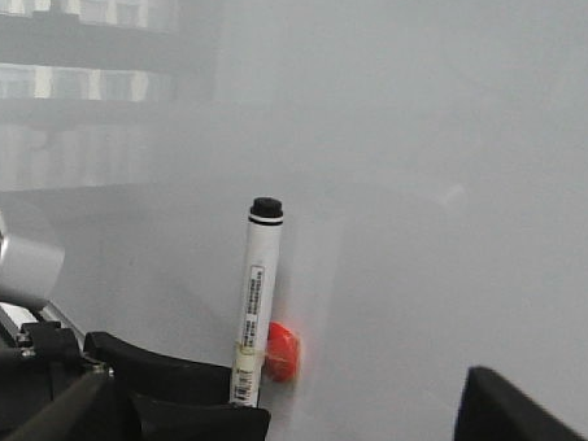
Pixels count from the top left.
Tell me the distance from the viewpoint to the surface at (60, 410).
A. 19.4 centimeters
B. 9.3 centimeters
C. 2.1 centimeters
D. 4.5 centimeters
B
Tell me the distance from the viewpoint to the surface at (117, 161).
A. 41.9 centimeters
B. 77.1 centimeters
A
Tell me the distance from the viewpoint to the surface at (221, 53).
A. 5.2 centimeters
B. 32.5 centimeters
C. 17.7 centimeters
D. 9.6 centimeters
B
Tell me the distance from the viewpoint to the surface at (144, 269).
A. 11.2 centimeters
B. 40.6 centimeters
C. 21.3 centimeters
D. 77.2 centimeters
B
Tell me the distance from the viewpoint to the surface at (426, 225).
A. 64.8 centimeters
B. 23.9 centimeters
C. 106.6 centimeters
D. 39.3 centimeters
B
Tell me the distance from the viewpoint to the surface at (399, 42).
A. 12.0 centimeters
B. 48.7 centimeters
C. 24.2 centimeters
C
